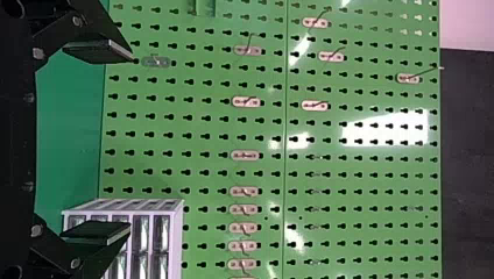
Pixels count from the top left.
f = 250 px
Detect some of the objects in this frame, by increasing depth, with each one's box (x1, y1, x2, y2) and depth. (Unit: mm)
- metal pegboard hook: [141, 53, 171, 69]; 663 mm
- green pegboard: [100, 0, 440, 279]; 708 mm

